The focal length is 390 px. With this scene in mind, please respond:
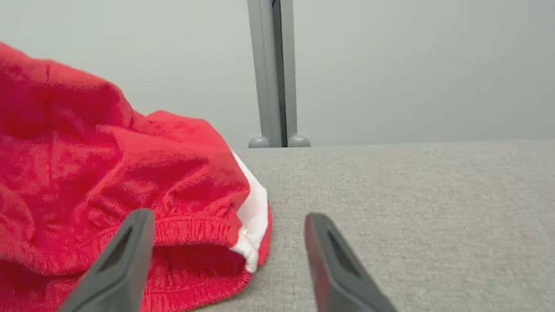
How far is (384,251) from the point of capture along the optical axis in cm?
23.1

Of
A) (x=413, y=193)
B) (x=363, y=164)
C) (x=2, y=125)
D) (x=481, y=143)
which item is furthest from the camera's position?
(x=481, y=143)

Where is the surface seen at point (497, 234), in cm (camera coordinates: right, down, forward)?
(13.3, 4.8, 24.2)

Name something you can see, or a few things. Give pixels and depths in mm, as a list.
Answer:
- red shorts (47,158): 204 mm

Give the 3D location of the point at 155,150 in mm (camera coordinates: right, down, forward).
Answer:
(-70, -4, 215)

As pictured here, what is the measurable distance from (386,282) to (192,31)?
0.536m

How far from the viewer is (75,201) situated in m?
0.207

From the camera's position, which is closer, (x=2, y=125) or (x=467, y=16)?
(x=2, y=125)

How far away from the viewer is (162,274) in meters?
0.203

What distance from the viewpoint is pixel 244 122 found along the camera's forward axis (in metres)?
0.688

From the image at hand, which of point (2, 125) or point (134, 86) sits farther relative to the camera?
point (134, 86)

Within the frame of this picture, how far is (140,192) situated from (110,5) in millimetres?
525

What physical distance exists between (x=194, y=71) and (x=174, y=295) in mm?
517

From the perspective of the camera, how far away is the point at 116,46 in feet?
2.128

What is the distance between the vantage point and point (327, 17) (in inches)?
23.75

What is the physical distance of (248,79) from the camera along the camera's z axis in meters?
0.656

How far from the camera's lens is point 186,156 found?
218mm

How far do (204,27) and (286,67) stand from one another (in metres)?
0.145
